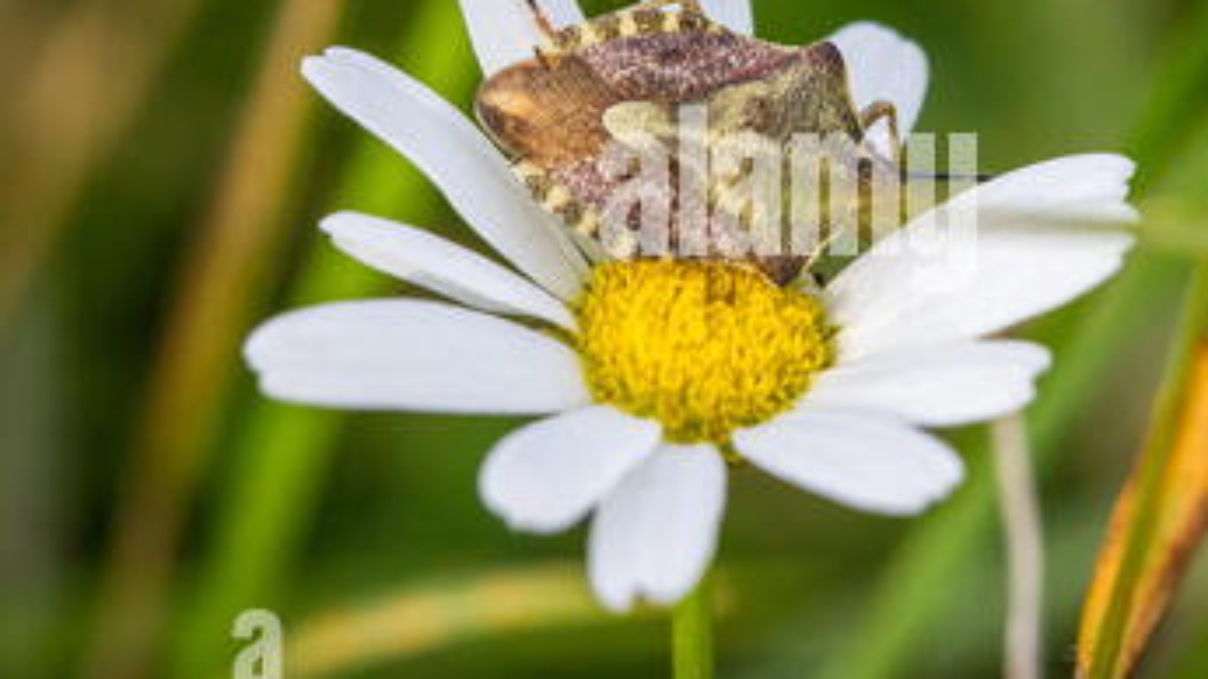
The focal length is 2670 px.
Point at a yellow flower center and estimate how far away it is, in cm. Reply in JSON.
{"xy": [698, 344], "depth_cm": 8.3}
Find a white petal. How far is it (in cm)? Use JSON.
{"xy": [411, 362], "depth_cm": 7.4}
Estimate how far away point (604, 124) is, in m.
0.083
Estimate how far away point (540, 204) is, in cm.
8.5
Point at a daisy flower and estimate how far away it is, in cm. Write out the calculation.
Location: (674, 323)
Opposite edges: (267, 323), (1045, 351)
Apparent size = sqrt((1045 - 267)**2 + (351 - 323)**2) = 779 px
Real size ~ 2.3 cm
Depth = focal length * real size / apparent size = 2670 * 2.3 / 779 = 7.9 cm
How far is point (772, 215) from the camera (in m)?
0.082
